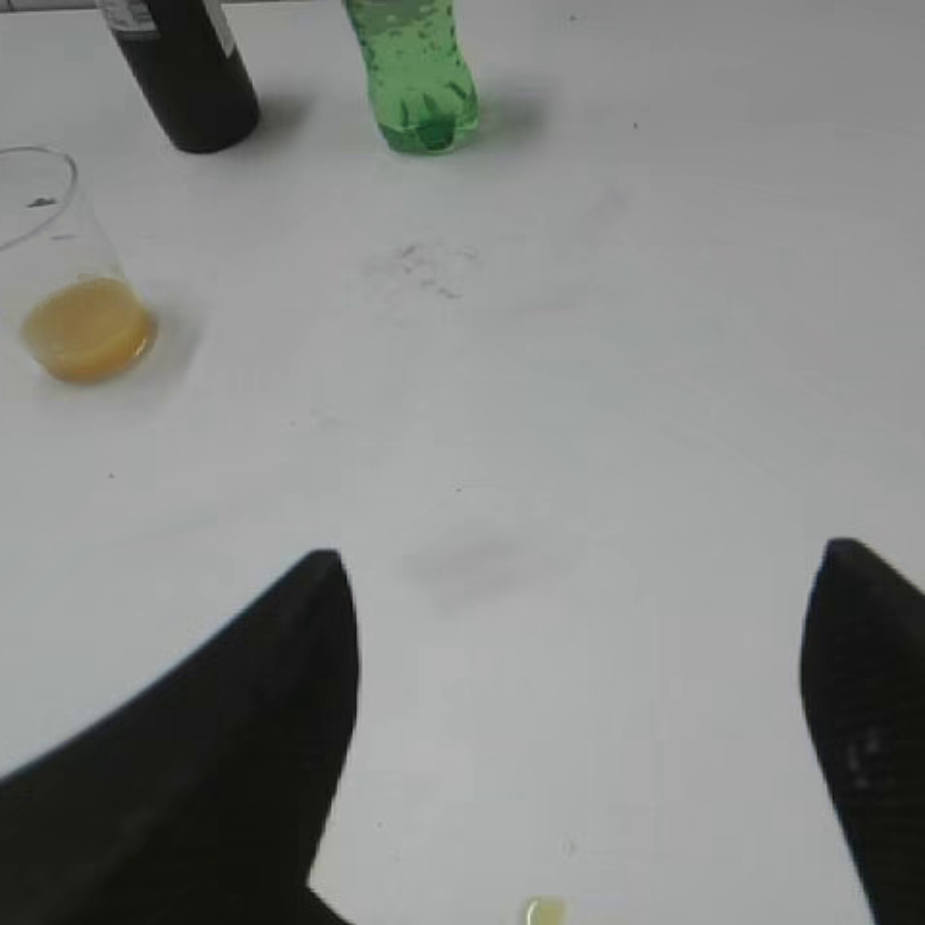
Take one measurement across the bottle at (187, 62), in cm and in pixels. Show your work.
True span ≈ 5.8 cm
Edge pixels: (139, 84), (234, 41)
Apparent span = √((234 - 139)² + (84 - 41)²) = 104 px
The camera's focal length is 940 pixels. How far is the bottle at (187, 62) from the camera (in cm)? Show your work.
Depth = focal length · true span / apparent span = 940 · 5.8 / 104 = 52.4 cm
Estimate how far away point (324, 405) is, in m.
0.437
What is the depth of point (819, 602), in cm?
11.6
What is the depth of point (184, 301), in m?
0.489
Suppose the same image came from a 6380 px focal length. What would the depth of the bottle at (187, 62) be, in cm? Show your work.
Depth = focal length · true span / apparent span = 6380 · 5.8 / 104 = 355.8 cm
